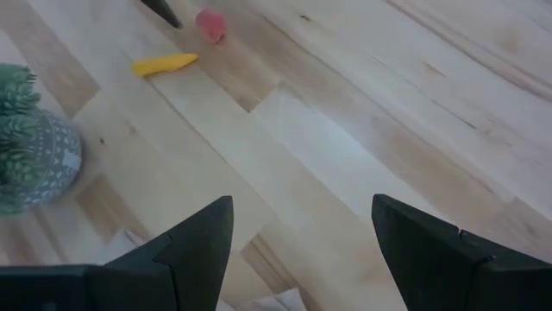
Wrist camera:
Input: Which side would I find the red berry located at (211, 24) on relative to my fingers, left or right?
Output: It's left for the red berry located at (211, 24).
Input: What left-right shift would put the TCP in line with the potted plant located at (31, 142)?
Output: Around 0.199 metres to the left.
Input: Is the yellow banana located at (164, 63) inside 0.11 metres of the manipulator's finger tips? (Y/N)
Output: N
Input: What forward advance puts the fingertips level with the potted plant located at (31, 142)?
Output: 0.107 metres.
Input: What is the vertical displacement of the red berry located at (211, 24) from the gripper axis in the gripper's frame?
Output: Should be 0.080 metres up.
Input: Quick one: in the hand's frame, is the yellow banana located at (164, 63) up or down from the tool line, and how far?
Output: Go 0.046 metres up.
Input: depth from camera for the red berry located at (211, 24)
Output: Somewhere near 0.258 metres.
